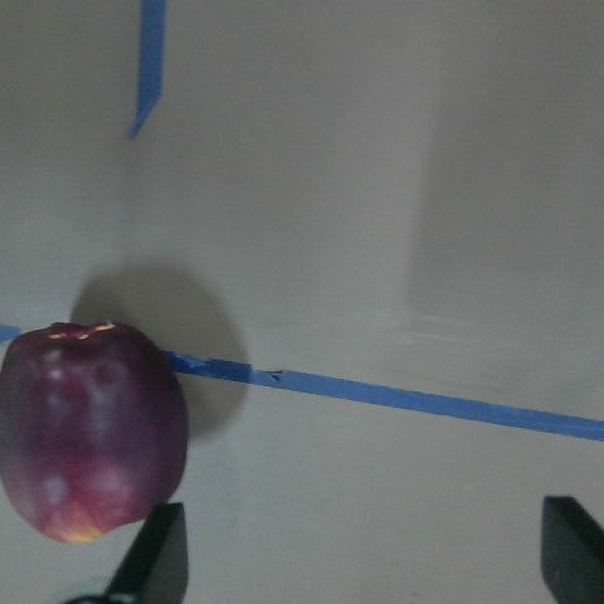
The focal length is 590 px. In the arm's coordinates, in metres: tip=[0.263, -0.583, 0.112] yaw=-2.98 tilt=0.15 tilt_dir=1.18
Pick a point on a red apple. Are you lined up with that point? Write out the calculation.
Red apple: at (89, 414)
Where the gripper would land: (361, 371)
Gap right in the picture ≈ -0.103 m
Gap up in the picture ≈ 0.002 m
Picture right, in the arm's axes = (cos(yaw), sin(yaw)) = (cos(-2.98), sin(-2.98)) = (-0.987, -0.161)
Picture up, in the arm's axes = (-sin(yaw), cos(yaw)) = (0.161, -0.987)
Move = gap right * picture right + gap up * picture up = -0.103 * (-0.987, -0.161) + 0.002 * (0.161, -0.987) = (0.102, 0.015) m
Target = tip + move = (0.263, -0.583) + (0.102, 0.015) = (0.365, -0.568) m
Length of the move = sqrt(0.102^2 + 0.015^2) = 0.103 m
Lined up (within 0.02 m)? 0.103 >= 0.02, so no
